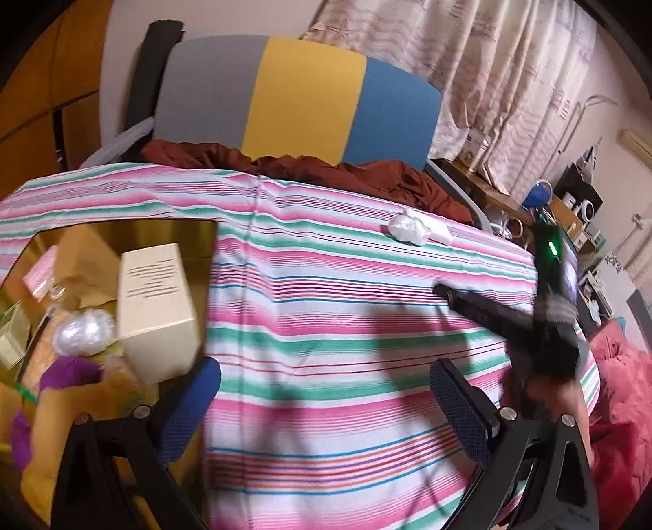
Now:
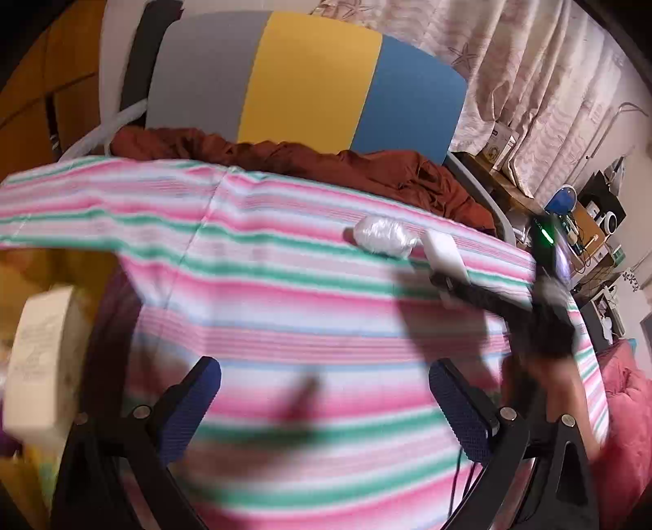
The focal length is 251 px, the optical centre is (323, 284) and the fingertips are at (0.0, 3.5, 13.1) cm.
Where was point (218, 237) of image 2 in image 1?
[270, 223]
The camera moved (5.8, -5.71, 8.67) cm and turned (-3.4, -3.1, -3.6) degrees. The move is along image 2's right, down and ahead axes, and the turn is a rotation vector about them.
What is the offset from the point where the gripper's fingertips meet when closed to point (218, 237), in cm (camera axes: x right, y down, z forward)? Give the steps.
Match in image 1: (270, 223)
Lens distortion: too large to triangulate
Depth ~ 23.4 cm
Right of the camera ~ -10.7 cm
Down from the camera ~ -4.8 cm
From the fingertips = (right, down, depth) - fingertips = (-10.7, -4.8, 23.4) - (0.0, 3.5, 13.1) = (-10.7, -8.3, 10.3) cm
Between the fingers? no
